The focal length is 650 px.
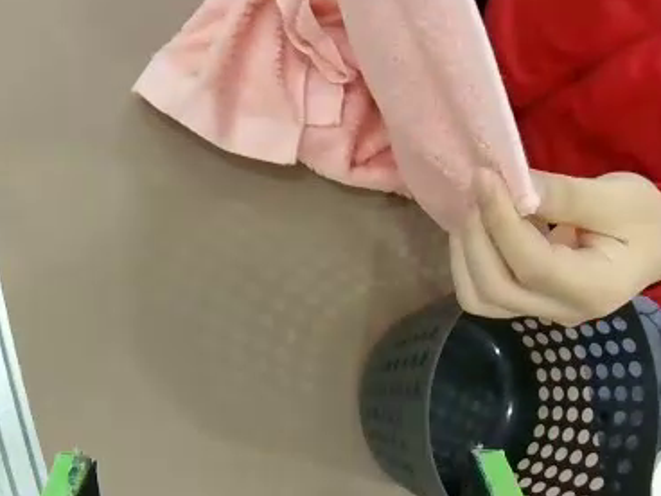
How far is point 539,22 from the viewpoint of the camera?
70.0 cm

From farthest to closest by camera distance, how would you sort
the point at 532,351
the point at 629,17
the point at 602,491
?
the point at 532,351
the point at 629,17
the point at 602,491

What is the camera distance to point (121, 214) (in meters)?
0.588

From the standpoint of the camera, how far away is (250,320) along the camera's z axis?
0.611 metres

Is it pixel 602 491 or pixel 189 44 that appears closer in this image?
pixel 602 491

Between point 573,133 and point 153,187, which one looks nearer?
point 153,187

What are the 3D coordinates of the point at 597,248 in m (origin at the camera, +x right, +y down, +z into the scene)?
(0.132, -0.001, 0.303)

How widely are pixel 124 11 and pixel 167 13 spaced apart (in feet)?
0.149

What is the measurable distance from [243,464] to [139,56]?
418 mm

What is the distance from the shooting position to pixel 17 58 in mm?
579

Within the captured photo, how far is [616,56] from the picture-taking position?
1.998 feet

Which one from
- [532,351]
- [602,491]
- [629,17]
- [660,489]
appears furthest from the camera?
[660,489]

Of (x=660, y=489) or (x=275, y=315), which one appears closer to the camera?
(x=275, y=315)

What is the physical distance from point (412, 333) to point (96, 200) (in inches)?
12.39

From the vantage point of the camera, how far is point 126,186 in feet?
1.951

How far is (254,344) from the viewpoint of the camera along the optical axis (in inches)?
23.98

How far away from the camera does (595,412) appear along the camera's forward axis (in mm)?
587

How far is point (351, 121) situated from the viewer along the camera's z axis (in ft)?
2.063

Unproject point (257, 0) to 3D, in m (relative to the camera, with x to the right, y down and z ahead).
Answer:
(-0.068, -0.249, 0.618)

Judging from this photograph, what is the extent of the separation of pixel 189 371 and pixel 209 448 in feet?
0.247

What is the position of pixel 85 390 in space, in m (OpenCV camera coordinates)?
(-0.221, 0.129, 0.549)

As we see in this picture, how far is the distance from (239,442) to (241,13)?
41.5 centimetres

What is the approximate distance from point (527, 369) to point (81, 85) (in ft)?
1.791
